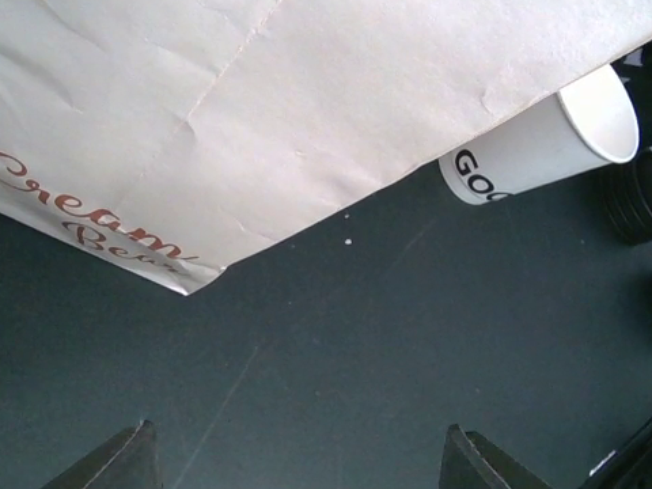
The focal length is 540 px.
Measured in 3D, the distance from the spot at <220, 136> to the spot at <616, 336> is 0.460 m.
Measured in 3D, the distance from the spot at <387, 222> to the spot at <535, 35> is 0.261 m.
Measured in 3D, the distance from the spot at <512, 211> to the spot at <147, 398> is 0.334 m.
The camera is separated from the spot at <616, 336> by 0.487 m.
The distance between the lens and the spot at <147, 398> is 0.239 m.
The spot at <387, 222> lies at roughly 0.365 m from the camera.
